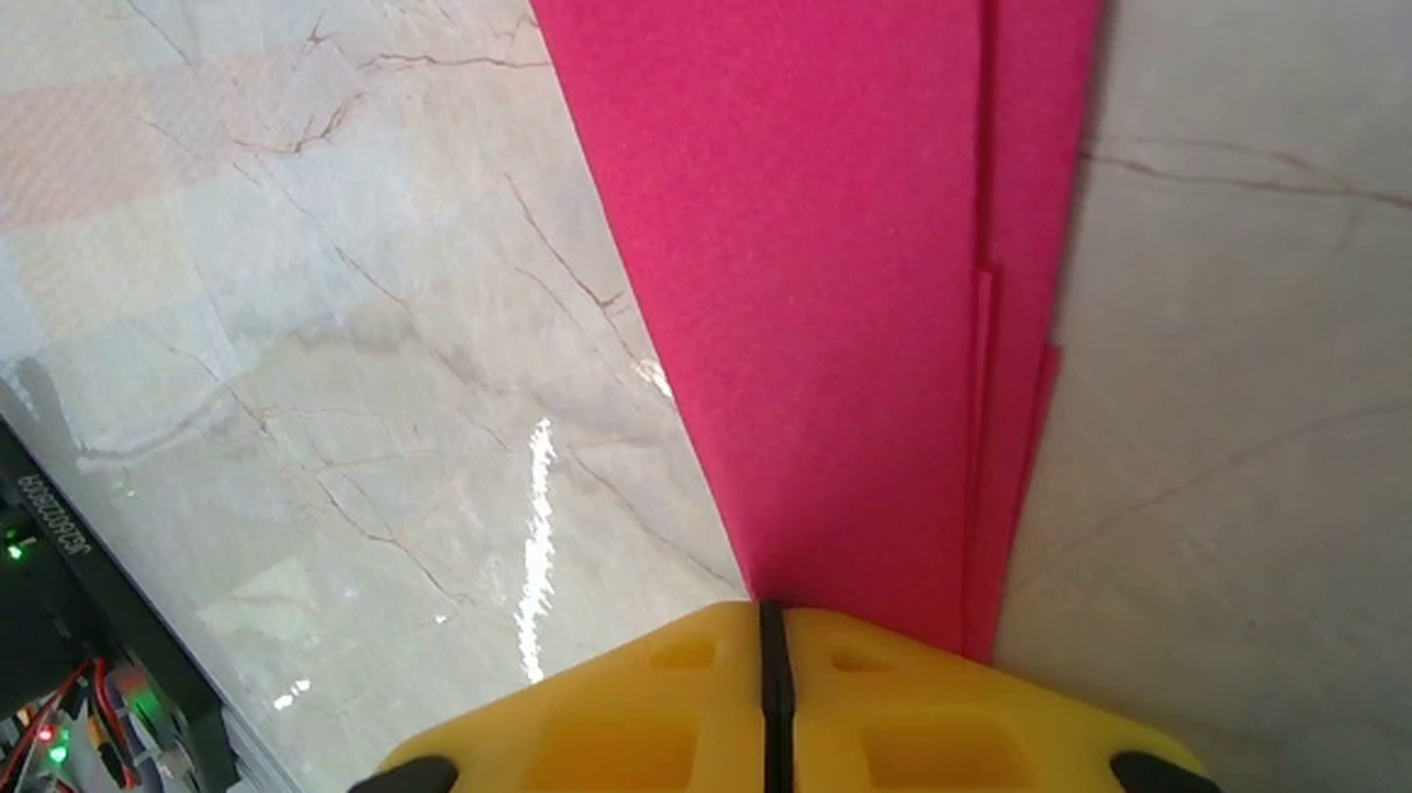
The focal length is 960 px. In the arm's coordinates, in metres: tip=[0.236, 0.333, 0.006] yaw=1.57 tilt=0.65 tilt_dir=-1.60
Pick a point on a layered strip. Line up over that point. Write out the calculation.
Layered strip: pixel (816, 120)
Where the gripper would land: (791, 644)
Offset right in the picture ≈ 0.004 m
Offset up in the picture ≈ 0.054 m
Picture right, in the arm's axes = (cos(yaw), sin(yaw)) = (cos(1.57), sin(1.57)) = (0.001, 1.000)
Picture up, in the arm's axes = (-sin(yaw), cos(yaw)) = (-1.000, 0.001)
Move = offset right × picture right + offset up × picture up = 0.004 × (0.001, 1.000) + 0.054 × (-1.000, 0.001) = (-0.054, 0.004) m
New position = tip + move = (0.236, 0.333) + (-0.054, 0.004) = (0.182, 0.337) m
Length of the move = √((-0.054)² + 0.004²) = 0.054 m
Lined up to begin with (within 0.02 m)? 0.054 ≥ 0.02, so no
